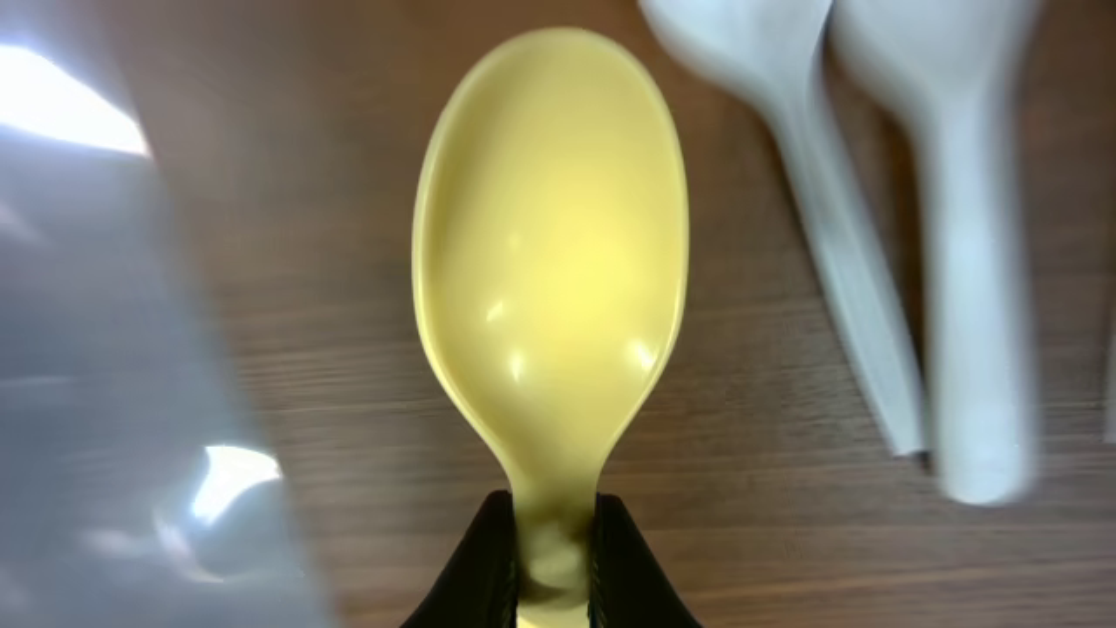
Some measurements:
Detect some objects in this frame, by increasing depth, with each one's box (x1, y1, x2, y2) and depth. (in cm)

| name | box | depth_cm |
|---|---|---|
| white plastic spoon | [834, 0, 1039, 504] | 10.8 |
| white plastic spoon | [642, 0, 922, 455] | 11.0 |

